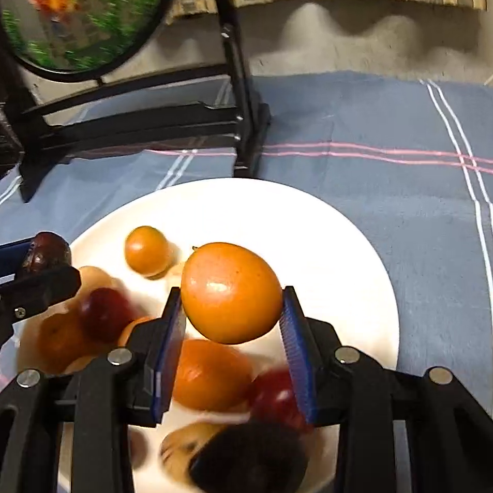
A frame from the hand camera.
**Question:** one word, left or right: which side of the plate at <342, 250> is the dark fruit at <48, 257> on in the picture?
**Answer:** left

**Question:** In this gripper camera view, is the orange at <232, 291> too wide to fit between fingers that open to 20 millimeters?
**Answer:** yes

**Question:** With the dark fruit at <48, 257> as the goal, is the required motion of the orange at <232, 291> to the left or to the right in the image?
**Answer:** left

